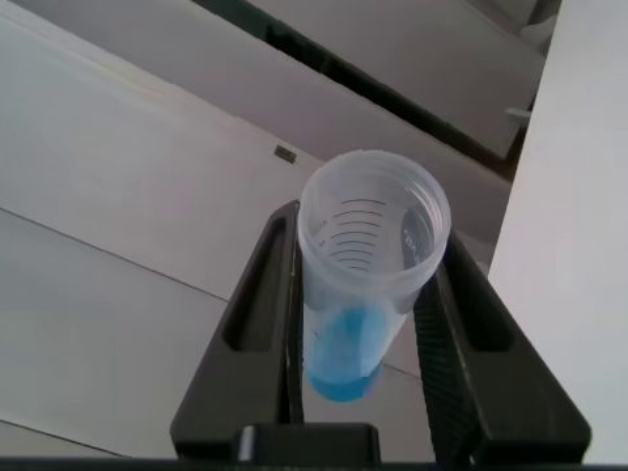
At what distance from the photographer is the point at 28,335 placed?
910 millimetres

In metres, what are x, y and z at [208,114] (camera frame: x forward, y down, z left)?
(0.810, -0.232, 0.202)

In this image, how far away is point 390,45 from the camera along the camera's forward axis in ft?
4.67

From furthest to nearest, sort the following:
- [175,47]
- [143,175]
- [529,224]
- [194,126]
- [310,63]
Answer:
[310,63] > [175,47] > [143,175] > [194,126] > [529,224]

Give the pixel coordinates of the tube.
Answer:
(363, 283)

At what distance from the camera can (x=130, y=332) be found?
0.96 m

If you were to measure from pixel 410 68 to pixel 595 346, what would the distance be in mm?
1351

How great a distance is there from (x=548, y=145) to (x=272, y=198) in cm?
57.4

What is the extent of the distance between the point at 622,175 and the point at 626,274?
80 mm

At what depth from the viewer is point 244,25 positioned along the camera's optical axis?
52.77 inches

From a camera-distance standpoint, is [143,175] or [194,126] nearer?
[194,126]

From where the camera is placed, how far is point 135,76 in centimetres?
77.3

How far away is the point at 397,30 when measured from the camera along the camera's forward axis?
1422 millimetres

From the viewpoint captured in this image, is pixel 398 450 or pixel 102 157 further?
pixel 398 450

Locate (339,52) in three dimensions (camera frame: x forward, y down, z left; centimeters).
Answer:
(138.5, -60.0, -8.4)

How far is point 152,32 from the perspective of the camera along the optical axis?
936 mm

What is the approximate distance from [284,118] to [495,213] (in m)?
0.63

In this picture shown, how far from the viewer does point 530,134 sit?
425 mm
